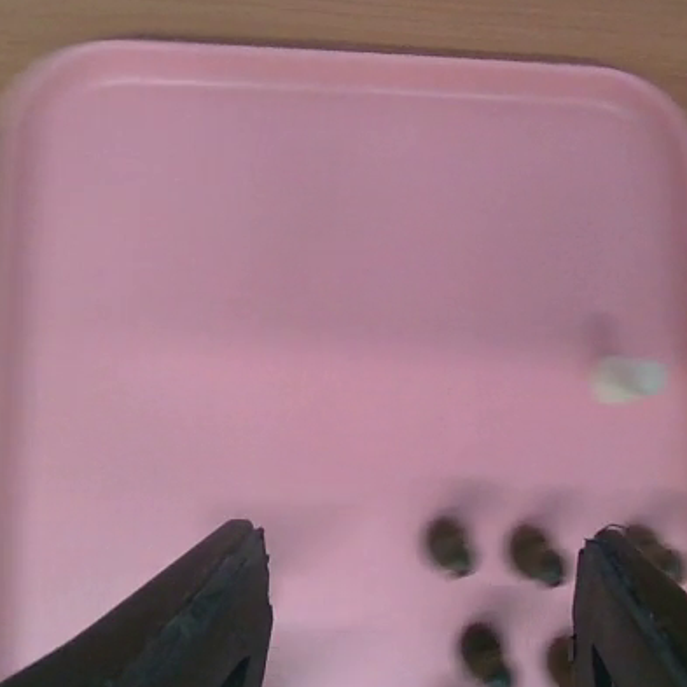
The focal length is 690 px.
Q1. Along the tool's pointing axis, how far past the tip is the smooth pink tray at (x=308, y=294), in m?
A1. roughly 0.129 m

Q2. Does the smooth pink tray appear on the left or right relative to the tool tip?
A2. left

